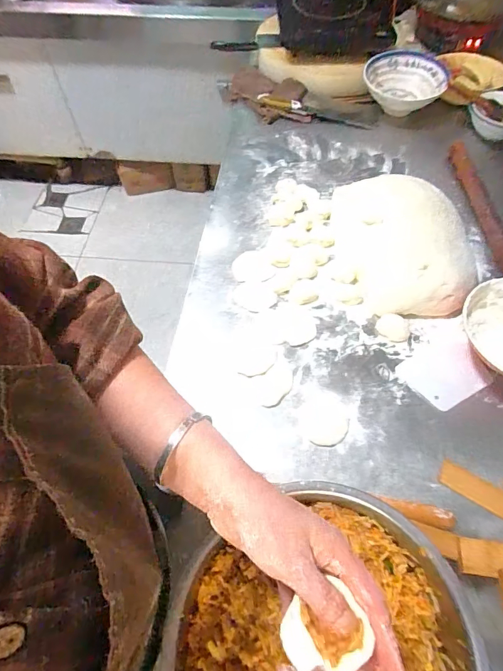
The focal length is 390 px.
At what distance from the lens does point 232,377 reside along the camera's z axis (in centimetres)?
61.4

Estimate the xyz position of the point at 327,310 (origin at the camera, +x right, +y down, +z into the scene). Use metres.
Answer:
(0.131, -0.043, 0.674)

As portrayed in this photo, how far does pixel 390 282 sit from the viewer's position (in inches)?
26.29

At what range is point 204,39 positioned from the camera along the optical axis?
137.7 cm

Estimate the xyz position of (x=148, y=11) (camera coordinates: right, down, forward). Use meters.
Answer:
(-0.354, -1.111, 1.335)

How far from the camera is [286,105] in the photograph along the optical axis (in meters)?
0.96

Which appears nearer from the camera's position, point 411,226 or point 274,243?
point 411,226

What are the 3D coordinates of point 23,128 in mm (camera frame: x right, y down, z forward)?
(-1031, -935, 1760)

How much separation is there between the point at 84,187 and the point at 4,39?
68.6 centimetres

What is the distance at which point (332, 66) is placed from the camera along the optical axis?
101.3 cm

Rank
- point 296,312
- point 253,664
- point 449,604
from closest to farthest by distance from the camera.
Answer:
point 253,664 → point 449,604 → point 296,312

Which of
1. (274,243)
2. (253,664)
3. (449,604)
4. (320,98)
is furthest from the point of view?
(320,98)

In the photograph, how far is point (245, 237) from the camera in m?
0.77

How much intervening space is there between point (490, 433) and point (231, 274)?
0.48m

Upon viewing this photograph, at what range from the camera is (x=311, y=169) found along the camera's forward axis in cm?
88.4

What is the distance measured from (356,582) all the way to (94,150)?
204.0 centimetres

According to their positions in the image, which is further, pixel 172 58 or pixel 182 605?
pixel 172 58

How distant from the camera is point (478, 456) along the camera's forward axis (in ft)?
1.78

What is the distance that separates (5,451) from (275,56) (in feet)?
3.97

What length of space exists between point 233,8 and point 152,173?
31.41 inches

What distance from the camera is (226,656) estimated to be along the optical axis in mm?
377

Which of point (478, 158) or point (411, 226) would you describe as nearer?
point (411, 226)

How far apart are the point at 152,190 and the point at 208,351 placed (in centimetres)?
164.0
